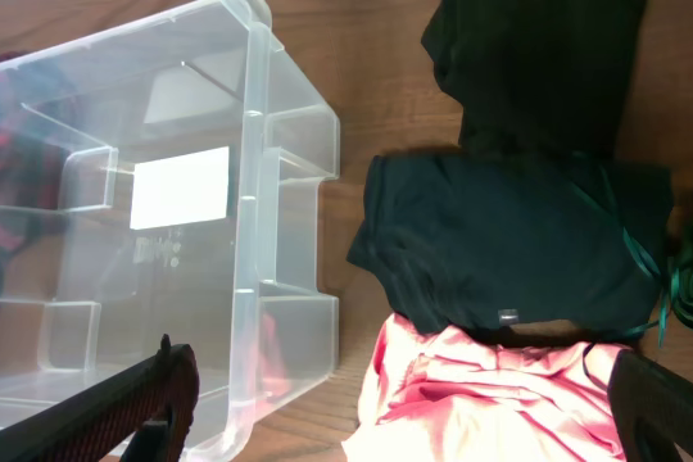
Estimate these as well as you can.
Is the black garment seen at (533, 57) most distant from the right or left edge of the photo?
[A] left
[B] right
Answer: [A]
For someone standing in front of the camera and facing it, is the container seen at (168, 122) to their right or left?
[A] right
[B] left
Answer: [A]
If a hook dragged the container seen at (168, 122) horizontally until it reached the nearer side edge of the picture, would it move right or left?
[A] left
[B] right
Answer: [A]
